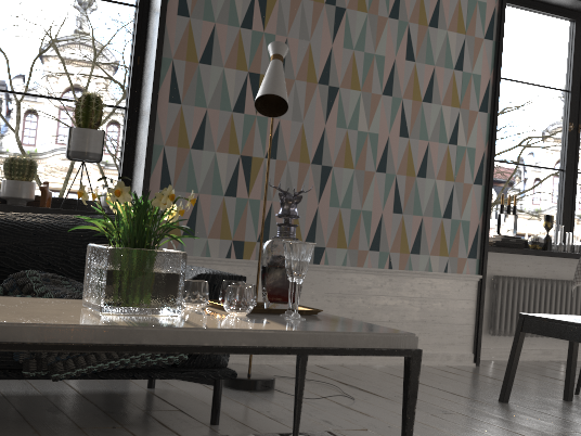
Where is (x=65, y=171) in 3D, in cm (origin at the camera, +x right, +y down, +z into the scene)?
(-815, -171, 3599)

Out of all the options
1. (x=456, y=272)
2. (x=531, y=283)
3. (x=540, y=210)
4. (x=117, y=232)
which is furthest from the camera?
(x=540, y=210)

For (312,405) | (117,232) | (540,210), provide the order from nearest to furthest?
1. (117,232)
2. (312,405)
3. (540,210)

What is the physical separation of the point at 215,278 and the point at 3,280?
85 cm

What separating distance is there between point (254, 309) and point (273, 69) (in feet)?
6.43

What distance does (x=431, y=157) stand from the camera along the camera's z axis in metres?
6.14

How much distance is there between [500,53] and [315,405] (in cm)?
302

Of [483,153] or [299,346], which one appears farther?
[483,153]

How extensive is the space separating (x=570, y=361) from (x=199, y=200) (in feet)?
7.28

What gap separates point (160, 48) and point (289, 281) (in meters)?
2.75

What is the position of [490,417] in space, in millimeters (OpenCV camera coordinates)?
(915, 911, 4364)

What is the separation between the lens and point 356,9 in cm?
589

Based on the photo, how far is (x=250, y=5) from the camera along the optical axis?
5599mm

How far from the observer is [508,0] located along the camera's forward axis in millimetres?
6612

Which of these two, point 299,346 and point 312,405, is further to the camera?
point 312,405

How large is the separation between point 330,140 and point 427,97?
0.77 m

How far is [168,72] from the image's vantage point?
540 cm

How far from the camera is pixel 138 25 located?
5.52m

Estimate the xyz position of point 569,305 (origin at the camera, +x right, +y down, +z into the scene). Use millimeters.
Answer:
(2033, 640, 6865)

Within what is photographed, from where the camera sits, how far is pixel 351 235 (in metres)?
5.90

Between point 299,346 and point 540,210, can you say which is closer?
point 299,346

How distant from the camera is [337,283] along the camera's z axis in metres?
5.86

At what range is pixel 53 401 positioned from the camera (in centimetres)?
407
